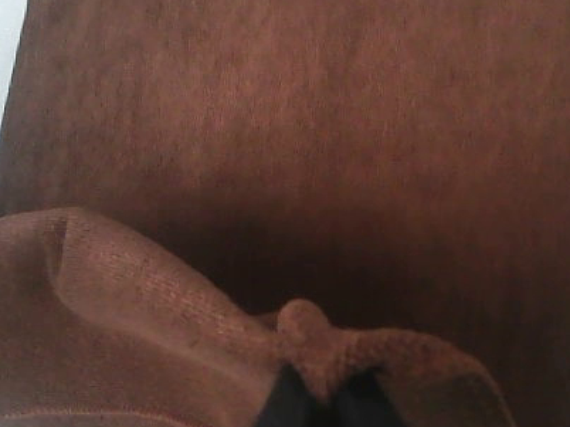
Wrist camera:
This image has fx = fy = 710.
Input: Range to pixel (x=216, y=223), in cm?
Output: Maybe 26.9 cm.
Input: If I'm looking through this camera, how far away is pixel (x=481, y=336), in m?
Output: Maybe 0.219 m.
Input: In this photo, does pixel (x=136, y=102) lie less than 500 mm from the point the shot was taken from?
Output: Yes
